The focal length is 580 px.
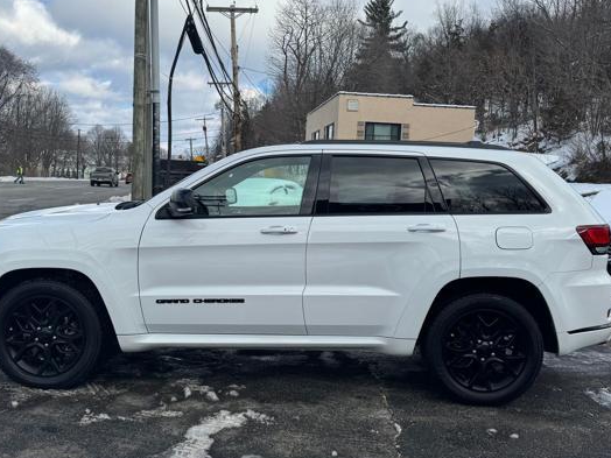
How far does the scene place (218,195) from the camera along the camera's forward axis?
413 centimetres

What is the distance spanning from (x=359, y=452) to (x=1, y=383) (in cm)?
276

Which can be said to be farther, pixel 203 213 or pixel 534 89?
pixel 534 89

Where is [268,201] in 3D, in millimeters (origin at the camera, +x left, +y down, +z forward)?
(263, -200, 4132)

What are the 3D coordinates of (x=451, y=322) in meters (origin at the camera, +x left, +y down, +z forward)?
(-1.00, 0.64, 4.01)

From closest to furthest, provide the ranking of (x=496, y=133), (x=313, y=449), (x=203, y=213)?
(x=313, y=449), (x=203, y=213), (x=496, y=133)

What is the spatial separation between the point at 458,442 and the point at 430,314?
0.88 metres

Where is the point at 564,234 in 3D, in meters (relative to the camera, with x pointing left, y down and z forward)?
(-1.75, 0.04, 3.98)

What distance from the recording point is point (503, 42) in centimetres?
4053

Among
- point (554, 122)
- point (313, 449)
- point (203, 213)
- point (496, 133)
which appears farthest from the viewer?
point (496, 133)

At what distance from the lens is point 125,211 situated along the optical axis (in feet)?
13.5

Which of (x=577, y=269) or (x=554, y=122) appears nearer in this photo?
(x=577, y=269)

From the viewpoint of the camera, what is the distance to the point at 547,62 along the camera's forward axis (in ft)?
94.5

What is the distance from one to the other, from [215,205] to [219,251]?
1.14ft

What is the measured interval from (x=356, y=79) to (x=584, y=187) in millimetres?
34537

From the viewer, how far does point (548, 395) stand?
441cm

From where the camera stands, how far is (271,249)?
3.96 m

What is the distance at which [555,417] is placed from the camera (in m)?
4.01

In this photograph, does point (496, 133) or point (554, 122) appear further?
point (496, 133)

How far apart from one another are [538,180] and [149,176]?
8.90 meters

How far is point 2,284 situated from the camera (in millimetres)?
4157

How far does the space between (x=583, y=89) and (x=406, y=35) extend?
135 ft

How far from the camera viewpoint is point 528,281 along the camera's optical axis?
398 cm
